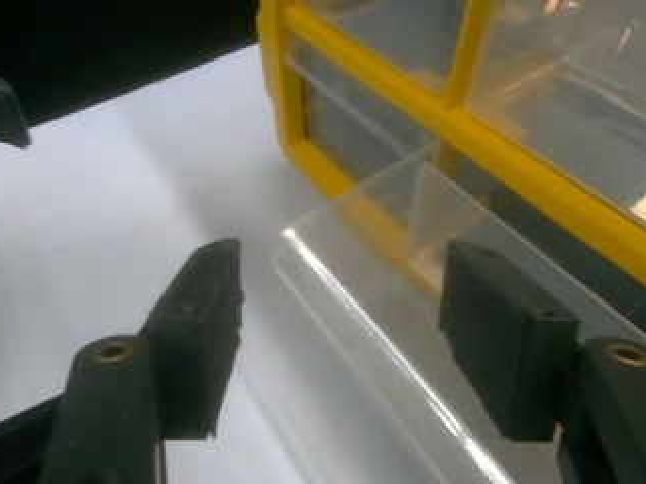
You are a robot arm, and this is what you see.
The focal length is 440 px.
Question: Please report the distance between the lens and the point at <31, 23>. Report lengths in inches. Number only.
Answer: 13.7

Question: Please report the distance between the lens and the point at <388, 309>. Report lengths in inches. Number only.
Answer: 10.3

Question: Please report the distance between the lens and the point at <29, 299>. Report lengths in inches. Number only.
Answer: 10.6

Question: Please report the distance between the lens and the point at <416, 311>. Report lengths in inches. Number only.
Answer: 10.2

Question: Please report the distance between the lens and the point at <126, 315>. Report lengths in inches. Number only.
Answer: 10.3

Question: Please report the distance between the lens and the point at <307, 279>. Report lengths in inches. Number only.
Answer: 6.3

